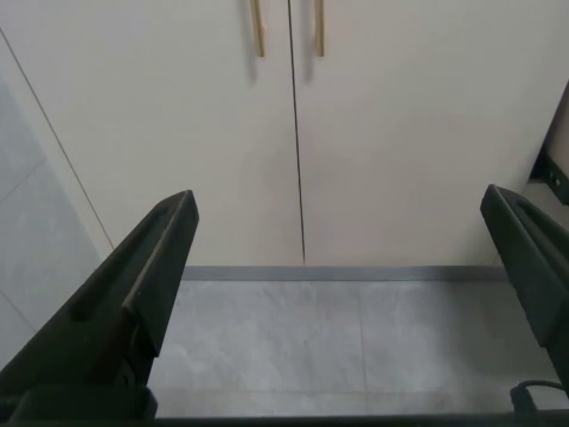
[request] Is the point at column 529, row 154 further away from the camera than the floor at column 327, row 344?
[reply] No
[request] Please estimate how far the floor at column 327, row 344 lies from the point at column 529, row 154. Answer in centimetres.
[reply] 52.0cm
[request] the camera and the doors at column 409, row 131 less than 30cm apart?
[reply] No
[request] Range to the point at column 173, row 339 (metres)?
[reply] 0.825m
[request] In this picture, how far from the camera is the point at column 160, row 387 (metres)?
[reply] 0.753m
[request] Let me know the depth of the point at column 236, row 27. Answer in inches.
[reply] 20.6in
